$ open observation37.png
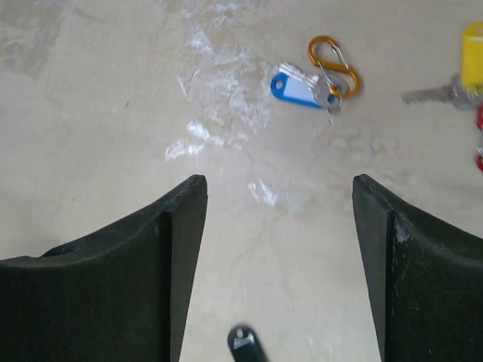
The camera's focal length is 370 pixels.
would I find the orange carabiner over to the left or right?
right
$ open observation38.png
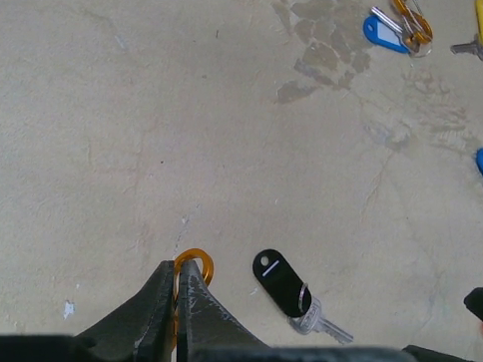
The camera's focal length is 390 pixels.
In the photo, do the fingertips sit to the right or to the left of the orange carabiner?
left
